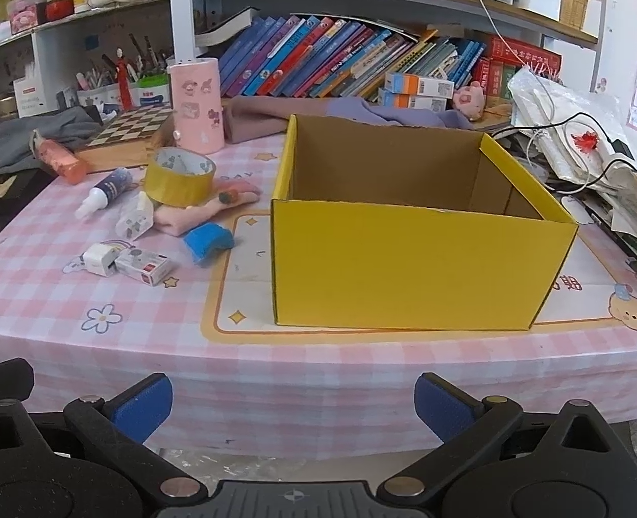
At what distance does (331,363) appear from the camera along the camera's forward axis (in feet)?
0.935

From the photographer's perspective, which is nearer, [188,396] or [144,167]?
[188,396]

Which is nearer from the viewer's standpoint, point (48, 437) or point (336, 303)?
point (48, 437)

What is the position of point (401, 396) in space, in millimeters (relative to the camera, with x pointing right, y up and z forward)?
(72, -115, 305)

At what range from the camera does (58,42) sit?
700 millimetres

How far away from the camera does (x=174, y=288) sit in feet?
1.117

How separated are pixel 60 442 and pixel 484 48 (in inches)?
37.32

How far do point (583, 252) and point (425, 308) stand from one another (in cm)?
32.3

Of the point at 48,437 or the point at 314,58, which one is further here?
the point at 314,58

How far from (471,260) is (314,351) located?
0.140 m

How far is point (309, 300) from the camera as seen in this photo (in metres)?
0.292

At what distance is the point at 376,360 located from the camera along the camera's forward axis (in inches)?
11.33

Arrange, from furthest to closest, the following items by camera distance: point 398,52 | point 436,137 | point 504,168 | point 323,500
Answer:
point 398,52 → point 436,137 → point 504,168 → point 323,500

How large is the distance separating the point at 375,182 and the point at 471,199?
0.418 feet

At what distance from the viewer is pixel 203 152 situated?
23.79 inches

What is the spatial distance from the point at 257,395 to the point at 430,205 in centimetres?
31.7

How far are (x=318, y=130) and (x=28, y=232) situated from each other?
1.345 feet

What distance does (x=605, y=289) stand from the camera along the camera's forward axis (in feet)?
1.238

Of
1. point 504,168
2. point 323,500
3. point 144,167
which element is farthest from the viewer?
point 144,167

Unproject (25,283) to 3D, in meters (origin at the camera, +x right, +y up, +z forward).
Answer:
(-0.325, -0.021, 0.332)

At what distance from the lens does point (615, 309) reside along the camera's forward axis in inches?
13.74

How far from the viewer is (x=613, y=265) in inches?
16.60

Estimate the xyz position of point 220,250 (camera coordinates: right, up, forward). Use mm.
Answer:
(-102, 9, 392)
